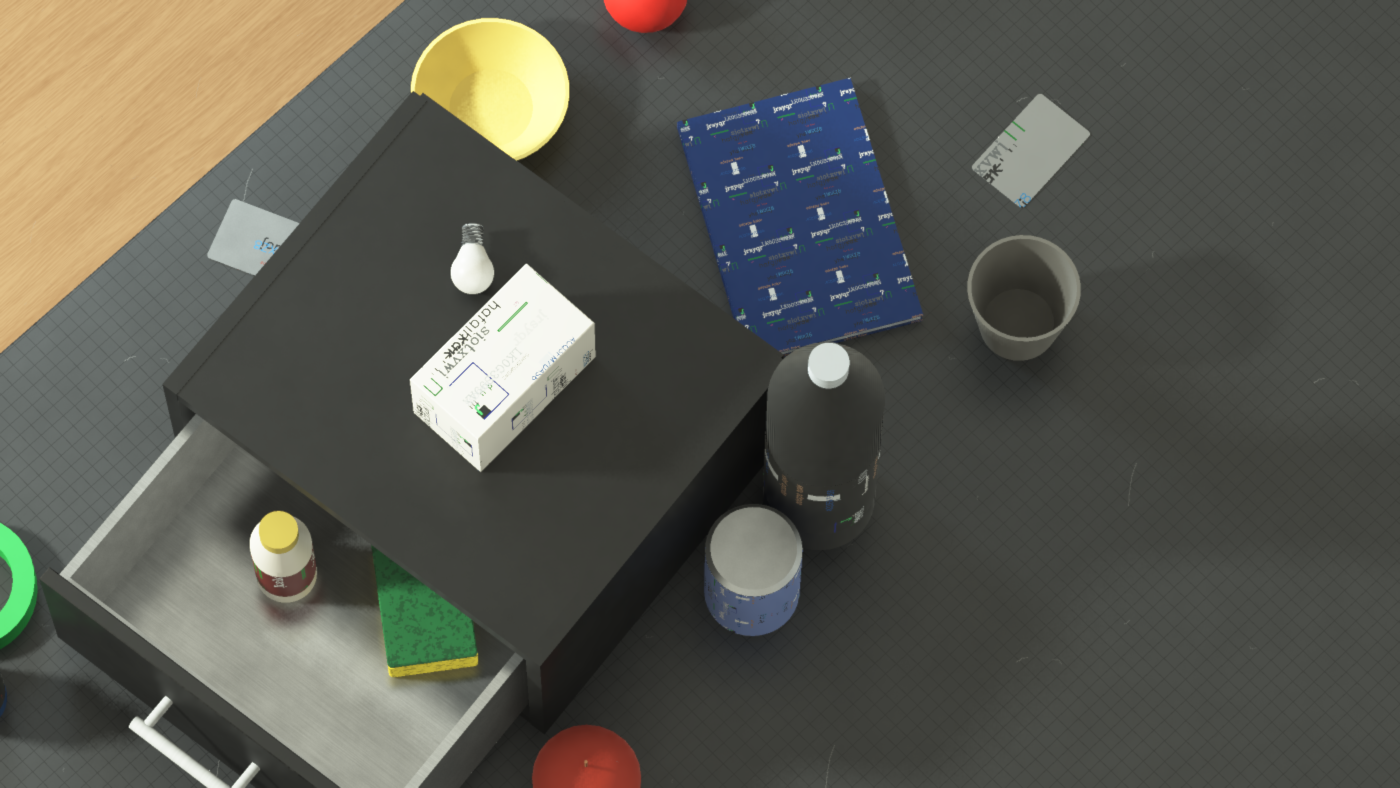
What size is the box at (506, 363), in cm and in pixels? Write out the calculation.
Physical size ≈ 14.1 cm
Endpoints: (437, 433), (569, 301)
Size in the image = √((569 - 437)² + (433 - 301)²) = 187 px
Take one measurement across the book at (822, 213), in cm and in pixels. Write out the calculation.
Physical size ≈ 14.4 cm
Endpoints: (713, 246), (886, 195)
Size in the image = √((886 - 713)² + (246 - 195)²) = 180 px
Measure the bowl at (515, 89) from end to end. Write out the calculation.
Physical size ≈ 12.0 cm
Endpoints: (437, 38), (562, 119)
Size in the image = √((562 - 437)² + (119 - 38)²) = 149 px
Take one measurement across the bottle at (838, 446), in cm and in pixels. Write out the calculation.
Physical size ≈ 8.7 cm
Endpoints: (765, 443), (879, 449)
Size in the image = √((879 - 765)² + (449 - 443)²) = 114 px
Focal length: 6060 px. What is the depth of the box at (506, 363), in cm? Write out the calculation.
Distance from the camera = focal length × physical size / size in the image = 6060 × 14.1 / 187 = 456.9 cm
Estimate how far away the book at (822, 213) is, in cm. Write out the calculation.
Distance from the camera = focal length × physical size / size in the image = 6060 × 14.4 / 180 = 484.8 cm
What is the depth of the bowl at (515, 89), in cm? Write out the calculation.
Distance from the camera = focal length × physical size / size in the image = 6060 × 12.0 / 149 = 488.1 cm
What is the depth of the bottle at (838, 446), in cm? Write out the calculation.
Distance from the camera = focal length × physical size / size in the image = 6060 × 8.7 / 114 = 462.5 cm
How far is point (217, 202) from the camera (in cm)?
481.3
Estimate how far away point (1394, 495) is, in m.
4.737
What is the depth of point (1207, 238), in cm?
480.8
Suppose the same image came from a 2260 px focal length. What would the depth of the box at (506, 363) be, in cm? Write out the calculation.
Distance from the camera = focal length × physical size / size in the image = 2260 × 14.1 / 187 = 170.4 cm
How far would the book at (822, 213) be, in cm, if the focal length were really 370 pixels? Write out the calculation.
Distance from the camera = focal length × physical size / size in the image = 370 × 14.4 / 180 = 29.6 cm
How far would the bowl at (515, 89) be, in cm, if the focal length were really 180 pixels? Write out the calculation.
Distance from the camera = focal length × physical size / size in the image = 180 × 12.0 / 149 = 14.5 cm
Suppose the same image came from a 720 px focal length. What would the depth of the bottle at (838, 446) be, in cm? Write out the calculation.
Distance from the camera = focal length × physical size / size in the image = 720 × 8.7 / 114 = 54.9 cm
